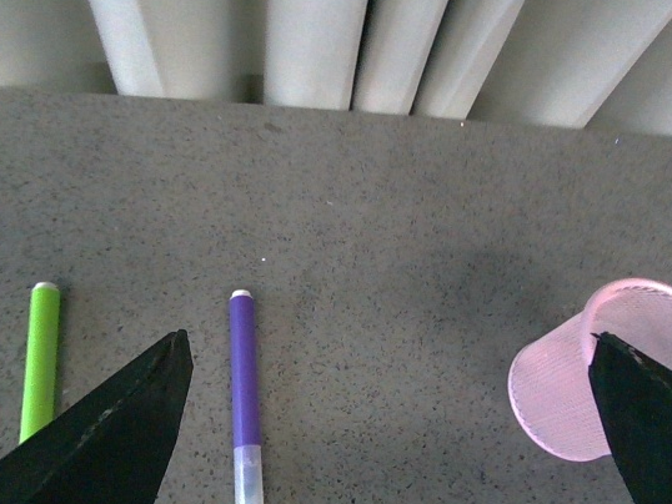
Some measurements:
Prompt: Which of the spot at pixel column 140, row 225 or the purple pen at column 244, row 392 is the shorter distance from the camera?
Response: It's the purple pen at column 244, row 392.

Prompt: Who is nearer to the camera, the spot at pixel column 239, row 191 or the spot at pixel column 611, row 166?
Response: Should be the spot at pixel column 239, row 191.

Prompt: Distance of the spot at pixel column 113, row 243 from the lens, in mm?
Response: 343 mm or so.

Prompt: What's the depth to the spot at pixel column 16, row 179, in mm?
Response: 359 mm, roughly.

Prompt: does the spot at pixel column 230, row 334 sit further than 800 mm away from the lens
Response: No.

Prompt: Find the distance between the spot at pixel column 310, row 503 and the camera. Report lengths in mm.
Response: Maybe 280 mm.

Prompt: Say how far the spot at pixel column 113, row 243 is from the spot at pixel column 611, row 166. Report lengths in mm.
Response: Roughly 436 mm in a straight line.

